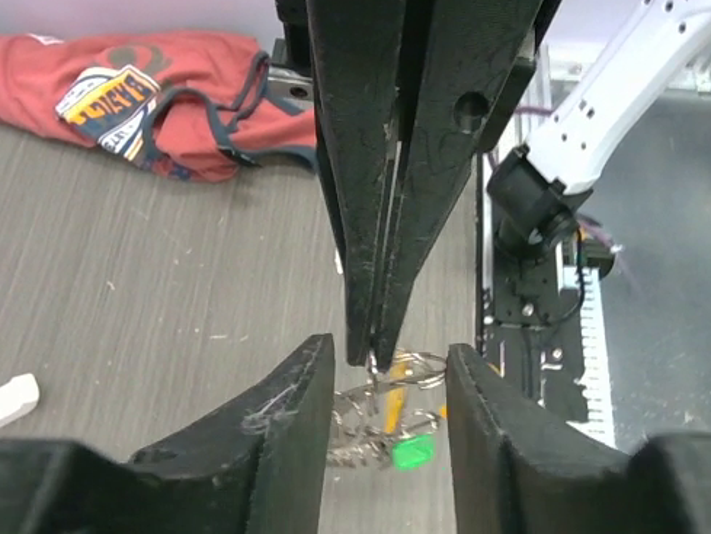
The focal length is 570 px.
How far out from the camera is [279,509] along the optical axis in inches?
3.26

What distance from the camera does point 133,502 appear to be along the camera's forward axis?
46 mm

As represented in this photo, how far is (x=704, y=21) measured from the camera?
38.0 cm

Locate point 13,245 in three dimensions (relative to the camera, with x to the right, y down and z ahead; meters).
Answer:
(-0.379, -0.024, 0.657)

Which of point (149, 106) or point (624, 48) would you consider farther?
point (149, 106)

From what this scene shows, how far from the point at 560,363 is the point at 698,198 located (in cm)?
28.1

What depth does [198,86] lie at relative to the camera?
717 millimetres

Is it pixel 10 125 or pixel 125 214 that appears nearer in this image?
pixel 125 214

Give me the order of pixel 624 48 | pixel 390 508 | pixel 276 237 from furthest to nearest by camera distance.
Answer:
pixel 276 237, pixel 390 508, pixel 624 48

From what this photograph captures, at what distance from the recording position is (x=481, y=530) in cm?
8.4

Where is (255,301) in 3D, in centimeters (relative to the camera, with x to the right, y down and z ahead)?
(-10.6, 3.8, 61.6)

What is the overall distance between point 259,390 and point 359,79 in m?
0.07

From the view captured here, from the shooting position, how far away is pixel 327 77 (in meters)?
0.13

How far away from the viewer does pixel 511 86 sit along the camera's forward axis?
0.492 feet

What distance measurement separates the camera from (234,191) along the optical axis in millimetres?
679

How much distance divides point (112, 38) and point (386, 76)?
76.0 centimetres

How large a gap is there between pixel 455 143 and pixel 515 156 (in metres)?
0.40

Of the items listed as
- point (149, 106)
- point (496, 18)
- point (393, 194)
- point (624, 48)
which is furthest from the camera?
point (149, 106)

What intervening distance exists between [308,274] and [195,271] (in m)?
0.12

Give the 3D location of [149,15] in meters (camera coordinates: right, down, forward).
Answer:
(-0.273, -0.334, 0.781)

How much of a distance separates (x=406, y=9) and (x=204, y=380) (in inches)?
20.30

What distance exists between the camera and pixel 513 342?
581 mm
